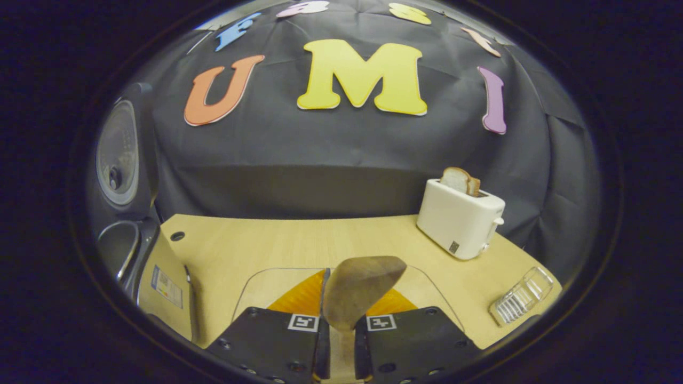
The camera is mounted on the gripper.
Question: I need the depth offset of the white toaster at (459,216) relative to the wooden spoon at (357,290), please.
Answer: 26.1 centimeters

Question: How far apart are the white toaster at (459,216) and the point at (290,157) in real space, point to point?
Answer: 45.1 centimeters

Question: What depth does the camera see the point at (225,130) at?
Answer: 40.3 centimeters

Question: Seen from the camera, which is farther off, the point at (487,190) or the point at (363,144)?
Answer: the point at (487,190)

